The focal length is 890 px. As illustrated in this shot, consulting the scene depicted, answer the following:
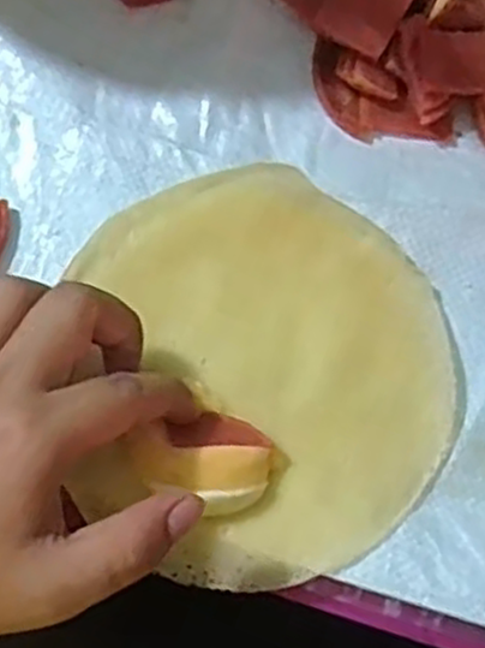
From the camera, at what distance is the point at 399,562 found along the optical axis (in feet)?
1.18

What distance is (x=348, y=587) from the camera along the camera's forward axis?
0.36 m

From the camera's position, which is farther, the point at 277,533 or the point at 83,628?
the point at 83,628

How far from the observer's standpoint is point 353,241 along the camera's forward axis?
1.275ft

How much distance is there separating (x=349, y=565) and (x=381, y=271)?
0.12 meters

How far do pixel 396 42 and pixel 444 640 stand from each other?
0.24 m

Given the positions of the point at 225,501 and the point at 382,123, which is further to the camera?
the point at 382,123

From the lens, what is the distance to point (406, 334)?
0.38m

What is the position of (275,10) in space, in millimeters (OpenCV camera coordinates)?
(15, -141, 406)

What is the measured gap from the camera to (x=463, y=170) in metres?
0.40

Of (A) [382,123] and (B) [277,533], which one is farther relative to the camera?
(A) [382,123]

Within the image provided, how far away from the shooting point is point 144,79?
0.40 meters

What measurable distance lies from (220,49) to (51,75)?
0.08m

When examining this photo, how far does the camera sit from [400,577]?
356mm

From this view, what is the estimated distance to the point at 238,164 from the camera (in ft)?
1.29

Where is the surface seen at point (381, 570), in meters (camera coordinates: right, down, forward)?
(0.055, 0.098, 0.357)

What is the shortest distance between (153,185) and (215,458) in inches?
4.82

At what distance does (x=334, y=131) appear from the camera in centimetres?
39.9

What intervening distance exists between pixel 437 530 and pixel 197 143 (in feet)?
0.63

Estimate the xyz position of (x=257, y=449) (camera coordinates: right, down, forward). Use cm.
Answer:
(0.6, 5.0, 36.0)

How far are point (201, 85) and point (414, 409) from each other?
0.17 meters
